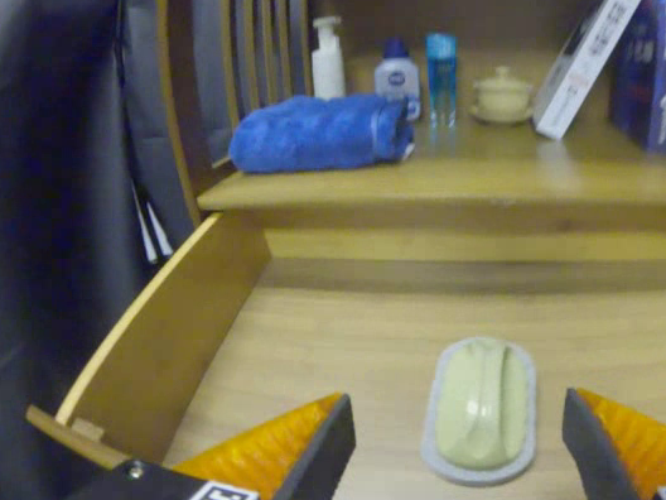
camera to the rolled blue towel at pixel (323,134) distance pls
Use a full sentence.
In camera coordinates, the rolled blue towel at pixel (323,134) has a depth of 35.6 centimeters.

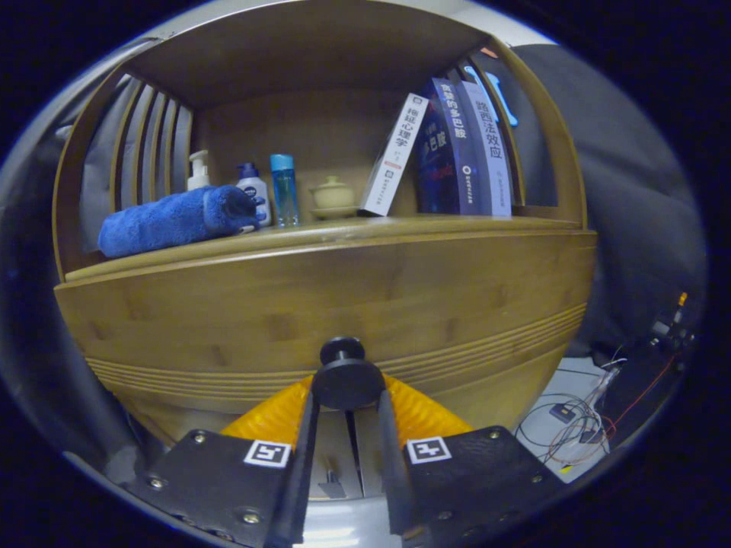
camera to the rolled blue towel at pixel (174,218) distance pls
Use a full sentence.
In camera coordinates, the rolled blue towel at pixel (174,218) has a depth of 16.6 centimeters.

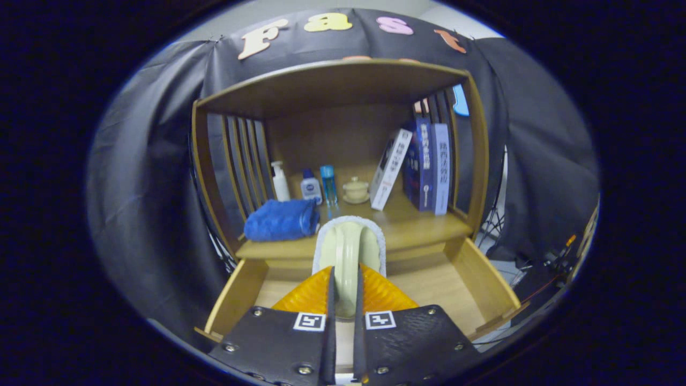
camera to point (288,242) distance pls
Use a full sentence.
In camera coordinates, point (288,242) has a depth of 35.8 centimeters.

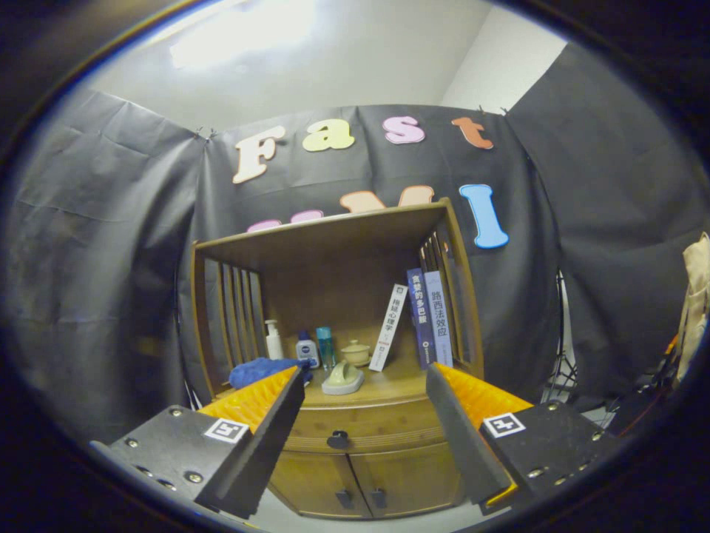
camera to the small pot at pixel (356,353) distance pls
Use a full sentence.
In camera coordinates, the small pot at pixel (356,353) has a depth of 60.7 centimeters.

